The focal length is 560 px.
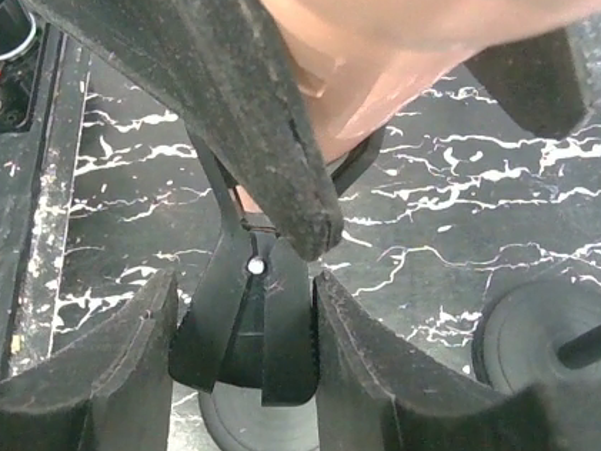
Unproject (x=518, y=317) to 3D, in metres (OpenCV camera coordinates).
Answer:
(0.143, 0.060, 0.382)

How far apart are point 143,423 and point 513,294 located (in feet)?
1.132

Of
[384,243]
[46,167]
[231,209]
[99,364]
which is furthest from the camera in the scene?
[46,167]

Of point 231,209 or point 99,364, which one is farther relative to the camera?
point 231,209

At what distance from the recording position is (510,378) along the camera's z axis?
366 millimetres

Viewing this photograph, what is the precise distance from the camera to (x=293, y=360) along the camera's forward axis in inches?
4.91

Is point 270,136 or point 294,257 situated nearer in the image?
point 270,136

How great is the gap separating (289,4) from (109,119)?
1.470ft

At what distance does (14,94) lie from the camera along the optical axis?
1.553ft

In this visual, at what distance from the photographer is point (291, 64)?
0.065 metres

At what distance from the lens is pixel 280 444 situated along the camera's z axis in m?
0.364

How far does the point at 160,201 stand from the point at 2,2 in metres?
0.219

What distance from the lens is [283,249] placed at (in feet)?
0.420

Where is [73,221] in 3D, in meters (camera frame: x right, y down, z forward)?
(-0.180, -0.003, 0.430)

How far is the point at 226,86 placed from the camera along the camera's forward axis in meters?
0.062

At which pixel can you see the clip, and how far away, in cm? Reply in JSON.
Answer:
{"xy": [246, 361], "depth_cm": 12.6}

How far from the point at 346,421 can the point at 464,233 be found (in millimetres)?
353

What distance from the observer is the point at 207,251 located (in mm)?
419
